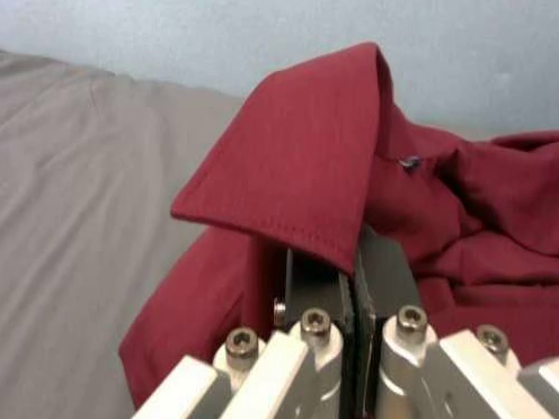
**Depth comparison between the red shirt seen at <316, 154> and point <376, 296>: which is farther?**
red shirt seen at <316, 154>

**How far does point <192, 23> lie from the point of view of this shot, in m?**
0.589

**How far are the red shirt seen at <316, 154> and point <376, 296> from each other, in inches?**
1.6

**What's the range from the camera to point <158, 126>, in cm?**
46.8

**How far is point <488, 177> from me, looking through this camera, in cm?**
33.6

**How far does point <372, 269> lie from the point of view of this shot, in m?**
0.108

